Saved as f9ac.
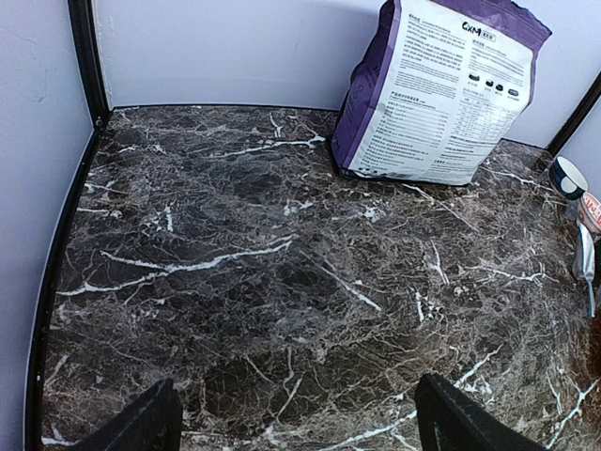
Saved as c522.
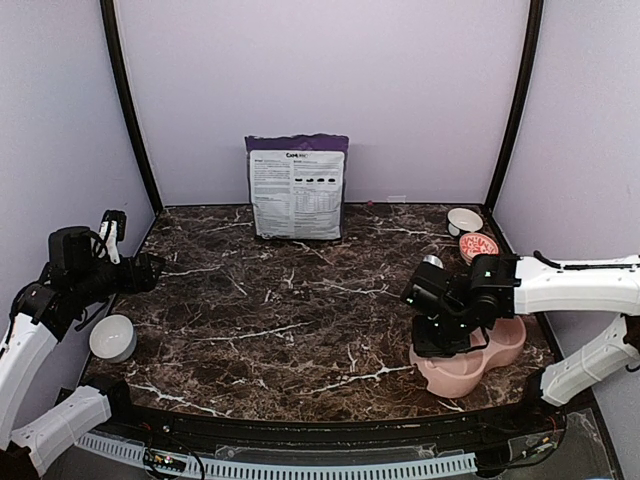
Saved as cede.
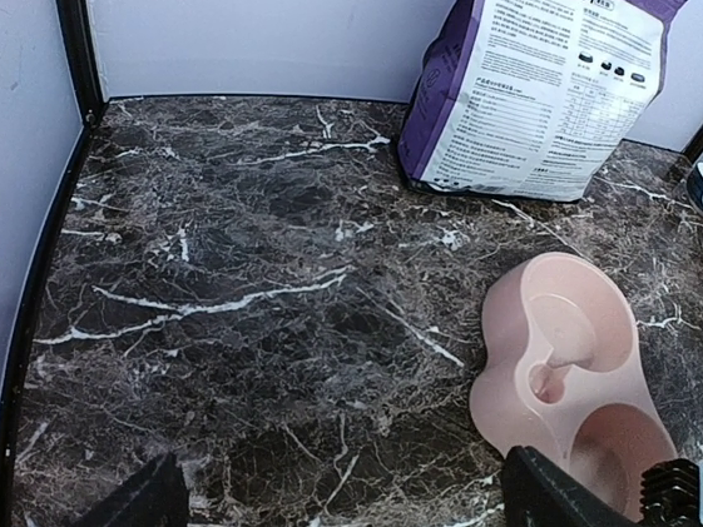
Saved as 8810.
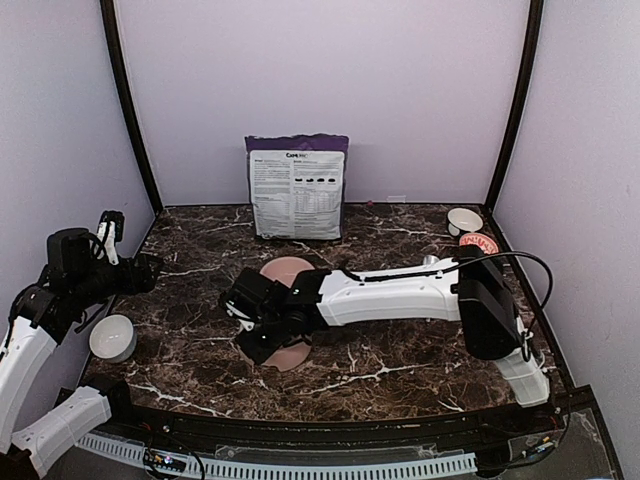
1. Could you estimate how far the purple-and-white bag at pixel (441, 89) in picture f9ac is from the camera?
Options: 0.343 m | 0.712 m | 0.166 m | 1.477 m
0.343 m
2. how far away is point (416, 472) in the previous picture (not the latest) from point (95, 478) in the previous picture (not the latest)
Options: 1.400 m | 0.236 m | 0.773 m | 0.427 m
0.236 m
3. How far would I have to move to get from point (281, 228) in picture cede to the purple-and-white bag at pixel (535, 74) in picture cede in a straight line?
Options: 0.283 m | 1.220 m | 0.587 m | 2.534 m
0.283 m
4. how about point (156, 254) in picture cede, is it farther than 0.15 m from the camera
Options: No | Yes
Yes
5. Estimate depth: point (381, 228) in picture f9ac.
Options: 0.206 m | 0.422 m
0.422 m
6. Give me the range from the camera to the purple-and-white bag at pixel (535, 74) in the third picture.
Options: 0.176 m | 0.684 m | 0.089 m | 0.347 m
0.347 m
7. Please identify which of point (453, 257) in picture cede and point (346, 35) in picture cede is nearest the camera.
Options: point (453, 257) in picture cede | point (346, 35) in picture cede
point (453, 257) in picture cede
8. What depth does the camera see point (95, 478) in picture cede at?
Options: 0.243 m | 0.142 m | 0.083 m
0.243 m
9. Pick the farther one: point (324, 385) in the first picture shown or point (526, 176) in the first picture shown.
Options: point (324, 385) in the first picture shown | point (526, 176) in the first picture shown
point (526, 176) in the first picture shown
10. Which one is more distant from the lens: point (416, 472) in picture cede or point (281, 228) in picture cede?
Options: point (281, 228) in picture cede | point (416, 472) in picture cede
point (281, 228) in picture cede
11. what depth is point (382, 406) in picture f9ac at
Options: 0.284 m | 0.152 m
0.284 m
